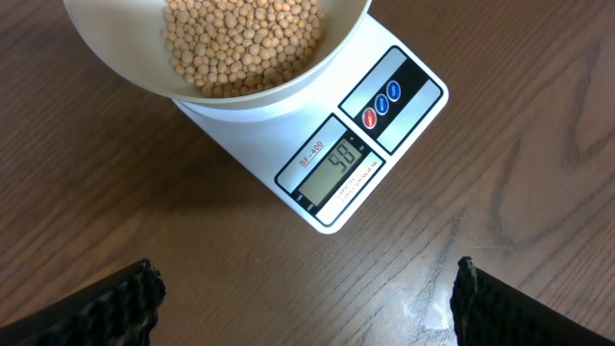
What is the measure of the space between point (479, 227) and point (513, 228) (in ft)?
0.09

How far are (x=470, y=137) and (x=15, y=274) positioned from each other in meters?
0.38

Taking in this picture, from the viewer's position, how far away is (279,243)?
24.8 cm

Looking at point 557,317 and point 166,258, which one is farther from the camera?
point 166,258

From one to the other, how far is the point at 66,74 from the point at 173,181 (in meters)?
0.13

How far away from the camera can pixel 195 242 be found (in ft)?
0.81

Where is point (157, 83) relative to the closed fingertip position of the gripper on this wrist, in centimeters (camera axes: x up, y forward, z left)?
(8.5, 8.3, 8.7)

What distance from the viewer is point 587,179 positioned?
0.26 metres

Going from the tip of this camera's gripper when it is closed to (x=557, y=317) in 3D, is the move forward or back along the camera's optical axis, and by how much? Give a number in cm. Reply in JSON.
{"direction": "back", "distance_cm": 2.9}

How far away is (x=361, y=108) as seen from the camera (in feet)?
0.79

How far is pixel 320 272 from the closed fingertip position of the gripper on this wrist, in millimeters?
157

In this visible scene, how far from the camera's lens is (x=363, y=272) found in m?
0.25

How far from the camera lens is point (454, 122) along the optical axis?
0.26 m

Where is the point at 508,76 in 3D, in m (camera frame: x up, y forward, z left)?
(0.083, 0.264, -0.169)

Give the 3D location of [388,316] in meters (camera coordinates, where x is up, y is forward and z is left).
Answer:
(-0.112, 0.243, -0.061)

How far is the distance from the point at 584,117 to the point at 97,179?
40.8 cm

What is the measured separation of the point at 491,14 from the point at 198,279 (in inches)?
13.07

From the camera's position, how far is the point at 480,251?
0.816ft

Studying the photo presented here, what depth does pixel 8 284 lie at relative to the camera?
0.24m

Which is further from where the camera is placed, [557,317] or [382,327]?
[382,327]

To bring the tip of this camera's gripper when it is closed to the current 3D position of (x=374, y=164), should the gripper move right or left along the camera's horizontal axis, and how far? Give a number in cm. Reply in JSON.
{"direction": "right", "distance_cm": 5.0}

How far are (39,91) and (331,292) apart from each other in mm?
292

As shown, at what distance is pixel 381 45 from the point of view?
0.24 metres

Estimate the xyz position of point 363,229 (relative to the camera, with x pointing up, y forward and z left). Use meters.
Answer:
(-0.045, 0.250, -0.042)
